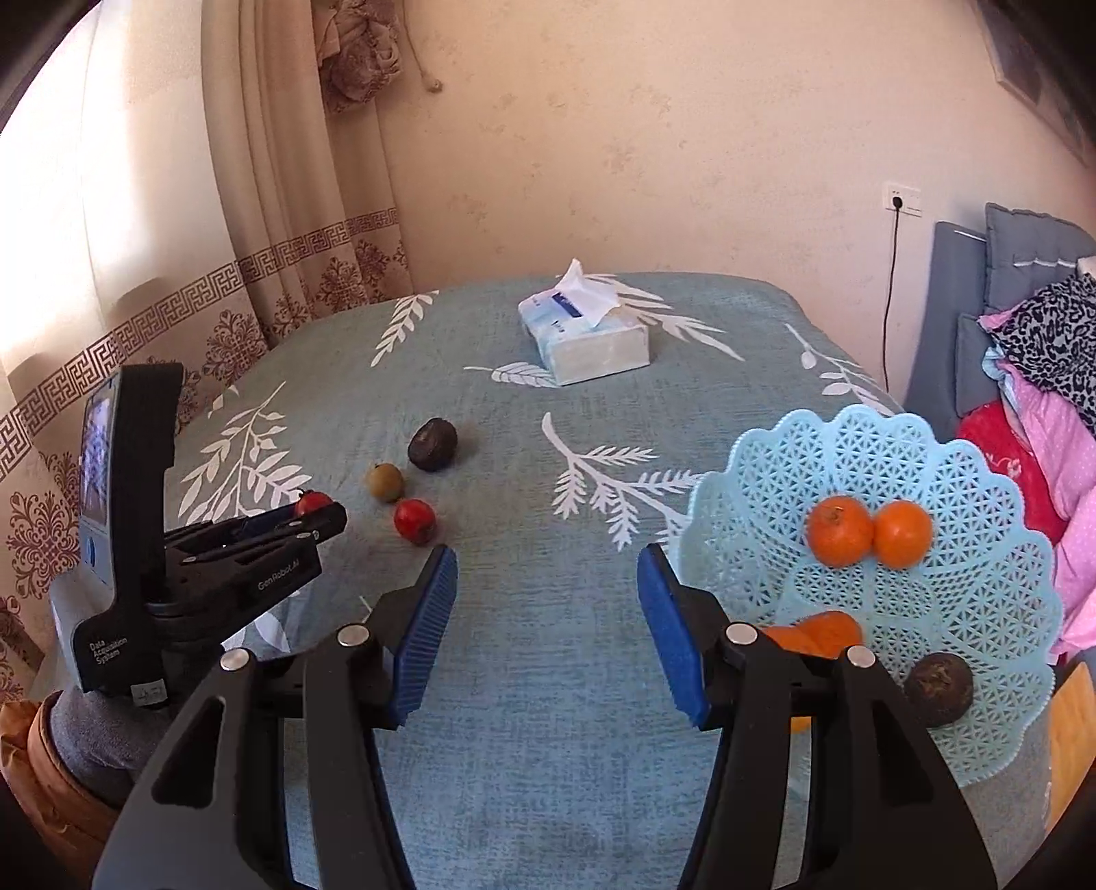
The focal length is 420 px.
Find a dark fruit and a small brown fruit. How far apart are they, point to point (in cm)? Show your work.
Dark fruit: at (431, 449), depth ≈ 29.2 cm
Small brown fruit: at (382, 480), depth ≈ 27.4 cm
Gap across the image ≈ 3.8 cm
Depth gap = 29.2 - 27.4 = 1.8 cm
Straight-line distance = √(gap across the image² + depth gap²) = √(3.8² + 1.8²) = 4.2 cm
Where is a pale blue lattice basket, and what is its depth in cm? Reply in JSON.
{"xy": [793, 465], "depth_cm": 20.9}
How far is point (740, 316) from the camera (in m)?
0.436
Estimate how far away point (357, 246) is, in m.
0.990
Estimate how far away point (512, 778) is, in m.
0.136
